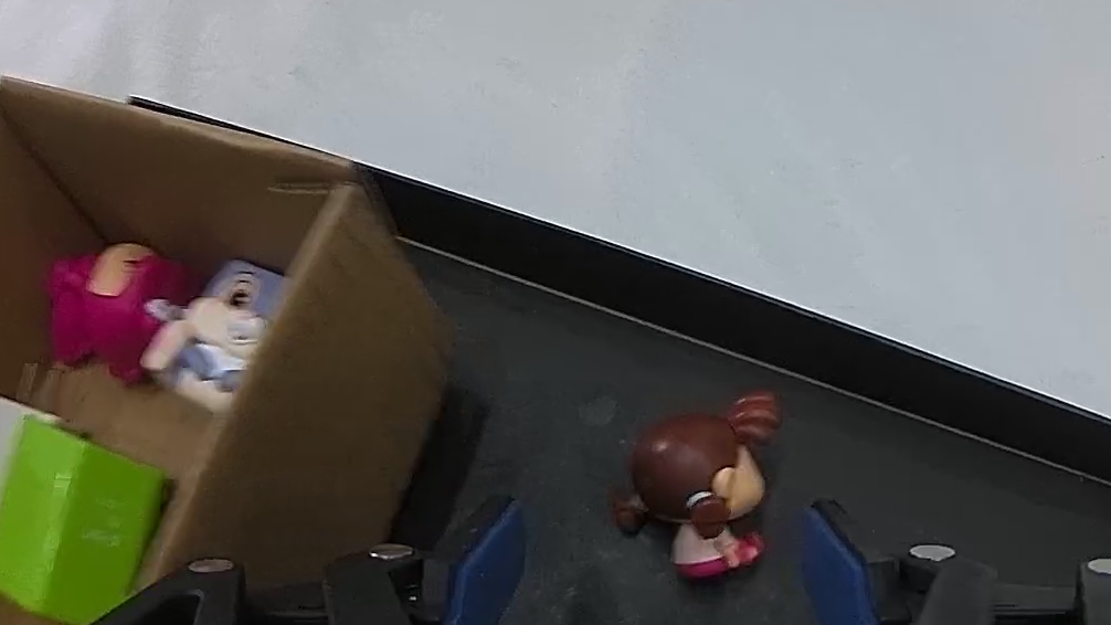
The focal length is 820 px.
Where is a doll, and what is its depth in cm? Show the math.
Pixel: (695, 474)
Edges: (682, 576), (703, 413)
Size in pixels = sqrt((703 - 682)^2 + (576 - 413)^2) = 164 px
True size: about 4.4 cm
Depth = focal length * true size / size in pixels = 820 * 4.4 / 164 = 22.0 cm
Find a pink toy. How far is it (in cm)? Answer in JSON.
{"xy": [99, 299], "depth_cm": 21.3}
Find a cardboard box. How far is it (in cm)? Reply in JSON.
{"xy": [296, 478], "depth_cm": 16.1}
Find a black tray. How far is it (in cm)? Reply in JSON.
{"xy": [584, 339], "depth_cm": 25.2}
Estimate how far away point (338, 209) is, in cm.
15.8
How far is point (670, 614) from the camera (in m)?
0.212
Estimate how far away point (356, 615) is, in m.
0.079
